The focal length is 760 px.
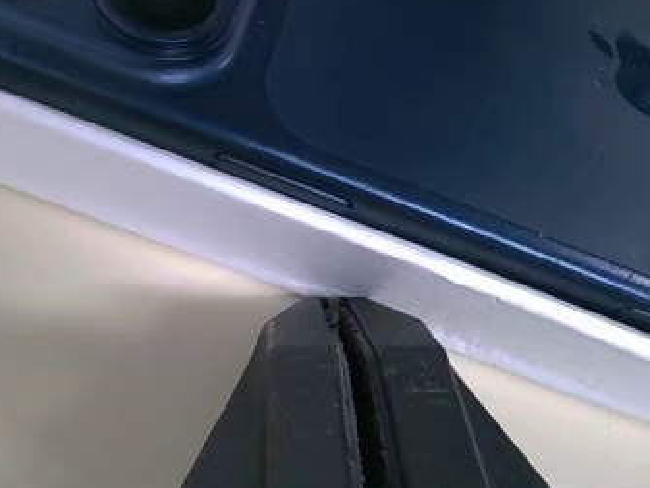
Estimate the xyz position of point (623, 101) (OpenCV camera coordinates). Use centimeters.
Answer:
(4.2, -2.0, 11.0)

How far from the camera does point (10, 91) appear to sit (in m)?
0.084

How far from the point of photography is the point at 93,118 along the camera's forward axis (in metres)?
0.085

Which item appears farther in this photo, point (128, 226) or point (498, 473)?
point (128, 226)

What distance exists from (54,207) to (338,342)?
43 millimetres

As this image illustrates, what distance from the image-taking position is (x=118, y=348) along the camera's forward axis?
0.096m

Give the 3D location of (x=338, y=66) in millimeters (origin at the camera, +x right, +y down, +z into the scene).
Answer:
(2, -22, 95)

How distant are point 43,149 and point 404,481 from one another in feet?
0.182

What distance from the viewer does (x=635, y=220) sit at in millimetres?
99

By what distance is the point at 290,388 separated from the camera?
7.0 cm

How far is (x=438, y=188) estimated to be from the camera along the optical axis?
0.299 feet

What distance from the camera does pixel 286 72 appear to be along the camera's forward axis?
0.302 ft

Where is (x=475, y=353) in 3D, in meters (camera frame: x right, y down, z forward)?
(0.020, 0.015, 0.106)

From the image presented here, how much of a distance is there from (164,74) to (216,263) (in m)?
0.027

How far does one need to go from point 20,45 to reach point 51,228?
0.96 inches

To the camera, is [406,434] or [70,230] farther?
[70,230]

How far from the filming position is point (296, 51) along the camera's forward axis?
3.70 inches

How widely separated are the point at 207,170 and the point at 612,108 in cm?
5.8

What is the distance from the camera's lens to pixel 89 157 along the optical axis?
8.6 centimetres
